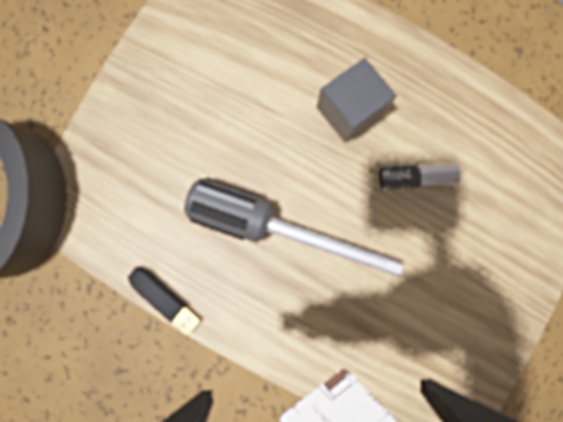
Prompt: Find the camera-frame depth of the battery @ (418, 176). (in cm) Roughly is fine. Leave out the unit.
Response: 24

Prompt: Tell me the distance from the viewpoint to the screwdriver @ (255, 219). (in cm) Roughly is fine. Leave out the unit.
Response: 23

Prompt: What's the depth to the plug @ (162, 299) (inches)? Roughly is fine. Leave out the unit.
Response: 10

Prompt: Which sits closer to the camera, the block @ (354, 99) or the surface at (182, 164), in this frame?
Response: block @ (354, 99)

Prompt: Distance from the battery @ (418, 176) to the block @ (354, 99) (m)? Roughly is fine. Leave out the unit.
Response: 0.06

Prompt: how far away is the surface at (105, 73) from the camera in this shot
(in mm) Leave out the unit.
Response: 262

